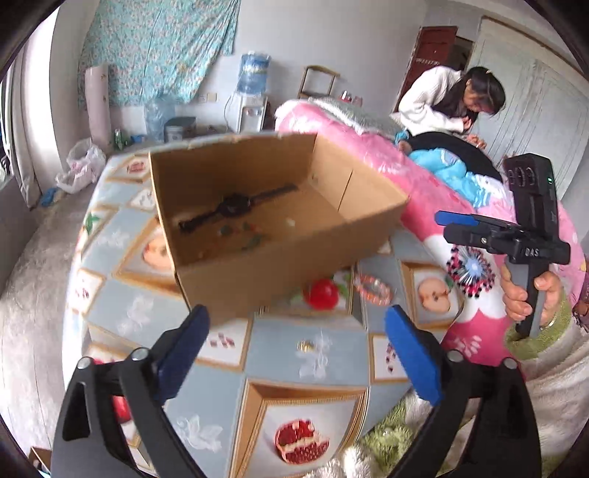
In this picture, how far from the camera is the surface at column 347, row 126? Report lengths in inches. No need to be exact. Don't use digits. thirty inches
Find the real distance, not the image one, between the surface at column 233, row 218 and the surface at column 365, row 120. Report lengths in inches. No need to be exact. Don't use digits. thirty inches
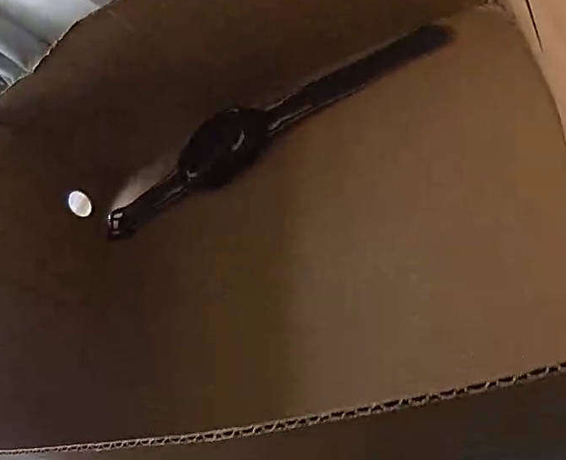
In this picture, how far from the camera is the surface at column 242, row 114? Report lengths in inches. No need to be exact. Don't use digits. eleven inches
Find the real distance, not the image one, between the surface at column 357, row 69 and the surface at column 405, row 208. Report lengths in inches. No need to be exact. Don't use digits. four inches
